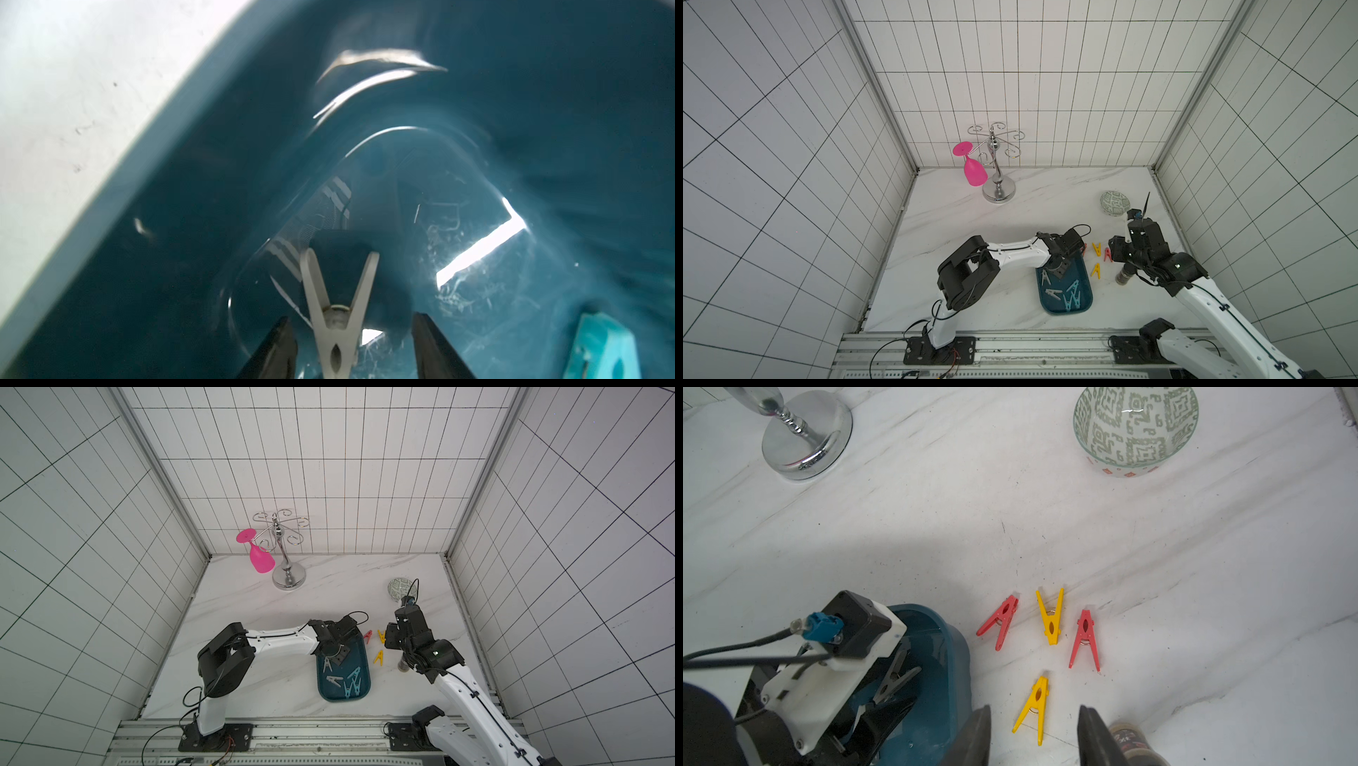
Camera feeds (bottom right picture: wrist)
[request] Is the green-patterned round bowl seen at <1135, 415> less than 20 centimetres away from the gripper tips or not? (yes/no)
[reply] no
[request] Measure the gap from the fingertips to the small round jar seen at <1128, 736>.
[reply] approximately 5.7 inches
